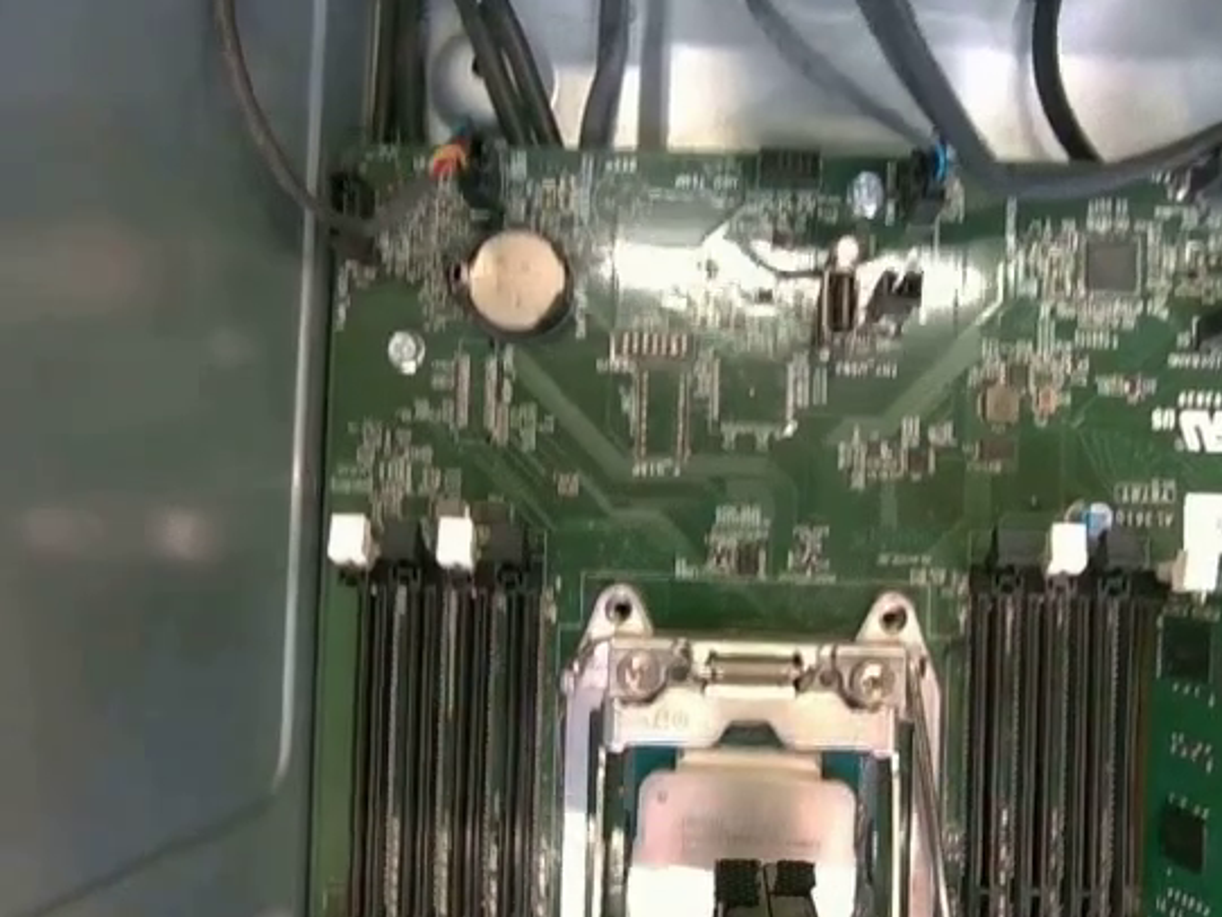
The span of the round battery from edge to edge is 2.1 cm.
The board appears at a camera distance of 18.5 cm.
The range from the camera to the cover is 17.4 cm.
